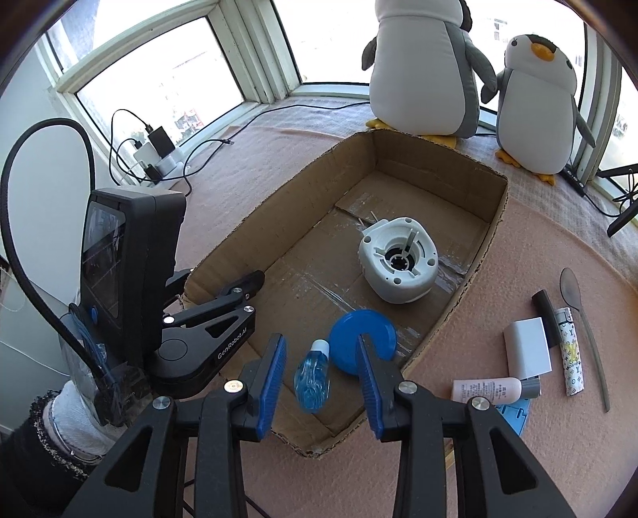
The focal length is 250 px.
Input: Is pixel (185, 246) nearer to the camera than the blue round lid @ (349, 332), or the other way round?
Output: blue round lid @ (349, 332)
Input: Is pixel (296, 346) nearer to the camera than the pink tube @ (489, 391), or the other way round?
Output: pink tube @ (489, 391)
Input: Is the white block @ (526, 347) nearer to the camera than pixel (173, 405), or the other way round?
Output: pixel (173, 405)
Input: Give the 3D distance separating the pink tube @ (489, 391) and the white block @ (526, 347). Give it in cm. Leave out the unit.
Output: 4.7
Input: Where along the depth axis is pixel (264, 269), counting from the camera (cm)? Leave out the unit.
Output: 24.1
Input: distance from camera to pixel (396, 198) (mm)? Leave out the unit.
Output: 248
